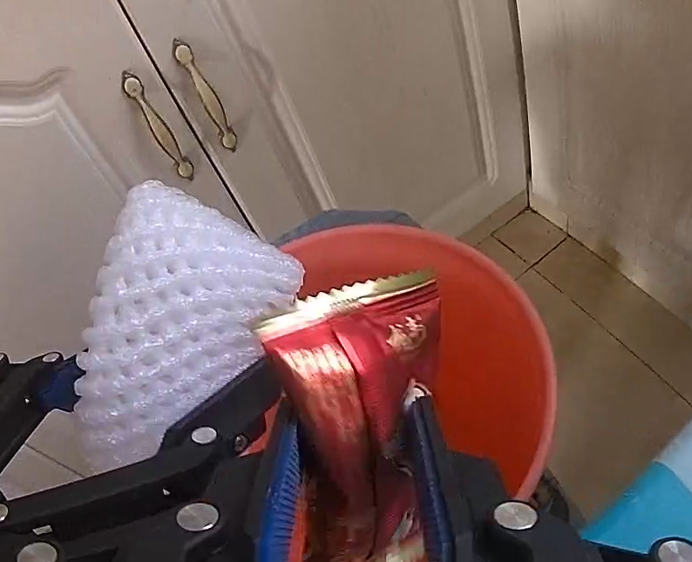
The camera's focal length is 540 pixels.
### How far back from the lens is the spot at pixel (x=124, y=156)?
In this image, the depth of the spot at pixel (x=124, y=156) is roughly 0.462 metres.

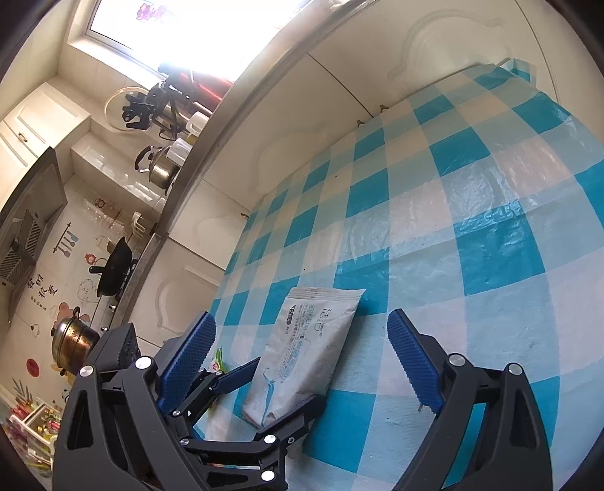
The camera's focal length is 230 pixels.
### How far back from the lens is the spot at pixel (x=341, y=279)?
In this image, the depth of the spot at pixel (x=341, y=279) is roughly 0.205 metres.

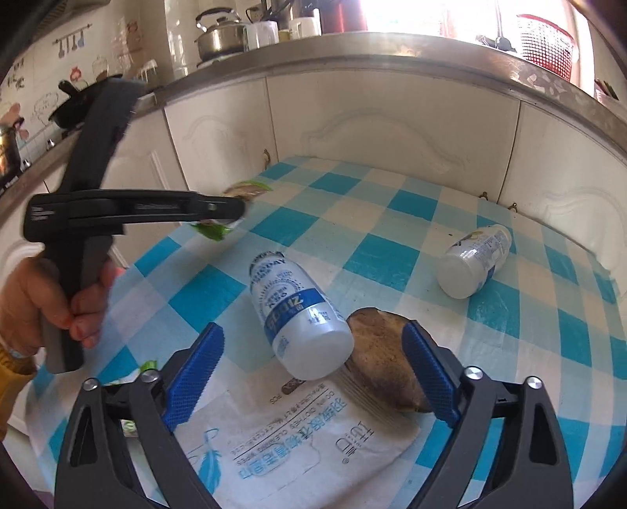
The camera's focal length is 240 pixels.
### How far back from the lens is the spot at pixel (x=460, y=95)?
In this image, the depth of the spot at pixel (x=460, y=95) is roughly 0.215 metres.

